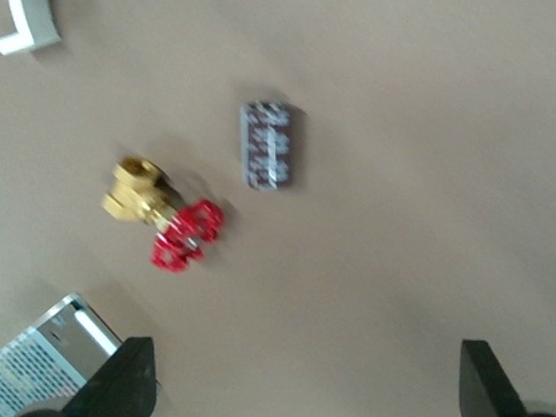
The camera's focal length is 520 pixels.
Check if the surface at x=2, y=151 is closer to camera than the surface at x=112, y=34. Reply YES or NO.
NO.
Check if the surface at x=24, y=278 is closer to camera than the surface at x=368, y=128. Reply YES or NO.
NO.
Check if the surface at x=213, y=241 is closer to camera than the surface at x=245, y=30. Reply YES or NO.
NO.
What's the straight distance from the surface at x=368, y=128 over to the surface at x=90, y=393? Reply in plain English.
Around 0.217 m, point to point.
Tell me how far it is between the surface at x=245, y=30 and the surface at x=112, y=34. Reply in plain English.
0.086 m or so.
